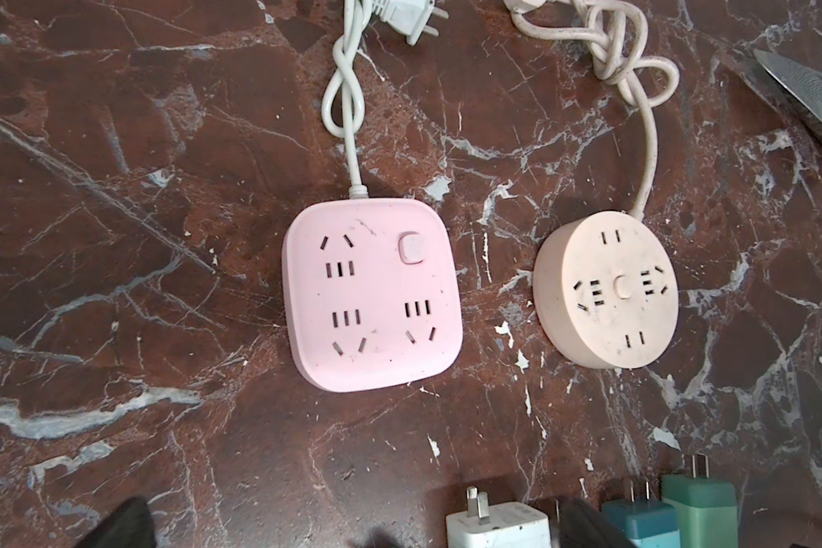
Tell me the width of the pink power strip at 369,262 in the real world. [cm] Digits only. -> 10.0
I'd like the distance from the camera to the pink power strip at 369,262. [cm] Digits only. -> 23.5
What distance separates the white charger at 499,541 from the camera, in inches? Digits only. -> 9.1
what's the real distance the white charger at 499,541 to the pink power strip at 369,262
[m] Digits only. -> 0.159
